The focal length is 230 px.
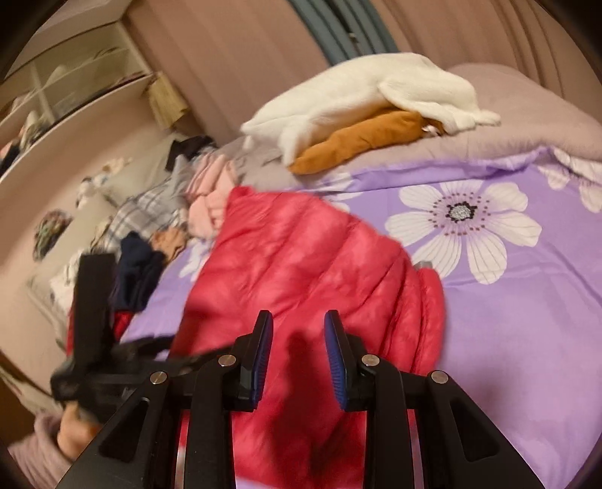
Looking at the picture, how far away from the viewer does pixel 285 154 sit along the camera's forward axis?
46.6cm

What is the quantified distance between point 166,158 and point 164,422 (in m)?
1.549

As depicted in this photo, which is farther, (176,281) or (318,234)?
(176,281)

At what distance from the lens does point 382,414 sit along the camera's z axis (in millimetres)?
52

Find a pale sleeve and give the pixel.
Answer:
(49, 443)

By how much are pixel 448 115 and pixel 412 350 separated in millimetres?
405

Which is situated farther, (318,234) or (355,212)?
(355,212)

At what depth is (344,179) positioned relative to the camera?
17.67 inches

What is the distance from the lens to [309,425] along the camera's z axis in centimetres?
10.5

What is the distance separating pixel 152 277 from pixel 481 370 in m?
0.816

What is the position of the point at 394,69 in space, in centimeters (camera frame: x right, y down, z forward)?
(20.4, -40.9, 34.8)

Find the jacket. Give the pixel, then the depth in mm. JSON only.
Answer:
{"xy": [301, 256], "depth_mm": 180}

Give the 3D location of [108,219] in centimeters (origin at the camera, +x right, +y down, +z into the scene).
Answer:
(-91.6, -17.9, 81.1)

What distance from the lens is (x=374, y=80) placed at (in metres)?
0.358

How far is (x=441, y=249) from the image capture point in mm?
248

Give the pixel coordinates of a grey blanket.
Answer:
[527, 124]

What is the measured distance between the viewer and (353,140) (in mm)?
406

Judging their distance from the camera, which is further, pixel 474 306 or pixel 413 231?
pixel 413 231

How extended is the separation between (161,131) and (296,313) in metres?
1.845

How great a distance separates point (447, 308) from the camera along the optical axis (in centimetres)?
19.4
